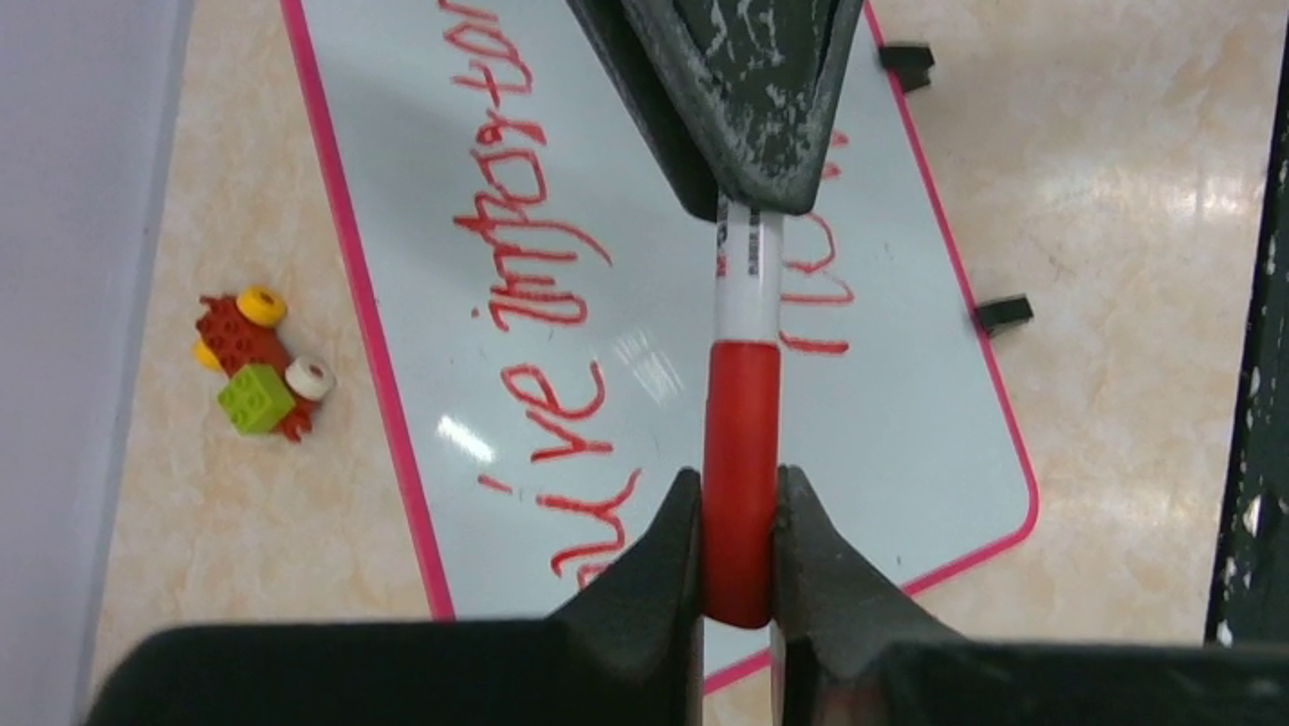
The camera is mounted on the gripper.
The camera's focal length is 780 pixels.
Operator: To pick up the marker located at x=739, y=502, how wide is it across, in cm? Tell me briefly.
Robot: Around 1cm across.
Operator: Report the depth value at the marker located at x=739, y=502. [cm] Tell me briefly.
Robot: Estimated at 12cm.
Operator: The marker located at x=739, y=502, length end to end, in cm? Tell me briefly.
Robot: That's around 6cm.
